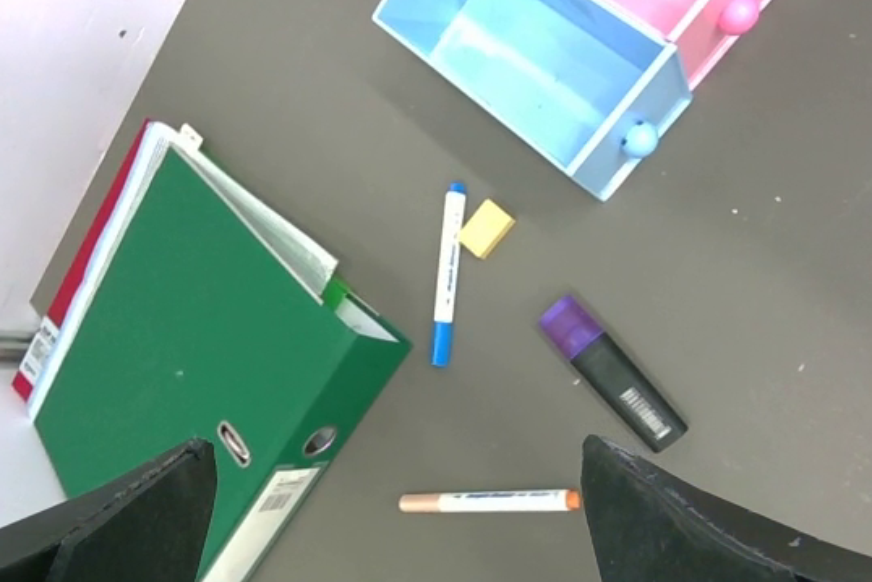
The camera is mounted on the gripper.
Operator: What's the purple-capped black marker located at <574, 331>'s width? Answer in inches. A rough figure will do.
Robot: I'd estimate 1 inch.
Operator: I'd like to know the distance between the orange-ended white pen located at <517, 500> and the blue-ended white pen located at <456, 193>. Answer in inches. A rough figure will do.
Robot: Close to 8 inches.
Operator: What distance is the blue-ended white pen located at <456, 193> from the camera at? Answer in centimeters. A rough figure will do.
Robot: I'd estimate 42 centimeters.
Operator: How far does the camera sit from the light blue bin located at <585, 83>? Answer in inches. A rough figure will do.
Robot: Close to 15 inches.
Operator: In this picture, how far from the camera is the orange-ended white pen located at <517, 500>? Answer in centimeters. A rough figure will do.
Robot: That's 40 centimeters.
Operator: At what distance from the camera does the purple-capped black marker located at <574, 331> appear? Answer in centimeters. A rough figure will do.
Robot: Close to 38 centimeters.
